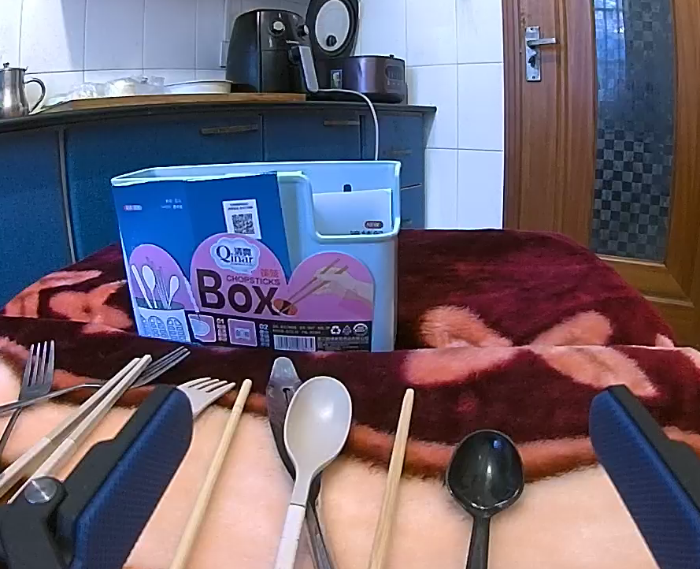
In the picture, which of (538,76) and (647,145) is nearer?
(647,145)

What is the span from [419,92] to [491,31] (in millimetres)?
343

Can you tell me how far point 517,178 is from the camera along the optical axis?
146.2 cm

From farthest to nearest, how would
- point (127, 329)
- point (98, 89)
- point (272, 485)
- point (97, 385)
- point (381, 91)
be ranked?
point (381, 91) > point (98, 89) > point (127, 329) > point (97, 385) > point (272, 485)

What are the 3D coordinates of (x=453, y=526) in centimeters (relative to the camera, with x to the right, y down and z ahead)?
(3.6, 8.8, 15.6)

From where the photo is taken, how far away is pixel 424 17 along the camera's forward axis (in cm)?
150.1

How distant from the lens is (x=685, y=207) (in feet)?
3.865

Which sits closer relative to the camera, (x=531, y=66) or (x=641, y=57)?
(x=641, y=57)

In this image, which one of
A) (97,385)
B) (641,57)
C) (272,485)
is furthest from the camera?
(641,57)

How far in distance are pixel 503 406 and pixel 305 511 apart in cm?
11.7

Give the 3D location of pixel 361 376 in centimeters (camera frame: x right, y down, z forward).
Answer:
(0.6, 5.1, 26.5)

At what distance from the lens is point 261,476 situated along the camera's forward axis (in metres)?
0.188

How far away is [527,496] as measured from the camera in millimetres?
165

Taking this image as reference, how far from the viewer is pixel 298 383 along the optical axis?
0.257 metres

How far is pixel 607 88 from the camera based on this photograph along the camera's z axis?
1217 millimetres

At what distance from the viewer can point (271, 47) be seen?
4.004ft

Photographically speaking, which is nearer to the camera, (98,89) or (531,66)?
(98,89)

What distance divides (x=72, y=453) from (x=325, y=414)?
0.125m

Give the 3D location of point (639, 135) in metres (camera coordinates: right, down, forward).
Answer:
(0.862, -0.435, 1.206)

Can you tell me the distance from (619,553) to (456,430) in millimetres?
98

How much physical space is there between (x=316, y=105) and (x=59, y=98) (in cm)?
66.2

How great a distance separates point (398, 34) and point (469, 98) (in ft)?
1.214

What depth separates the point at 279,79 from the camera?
1264 mm
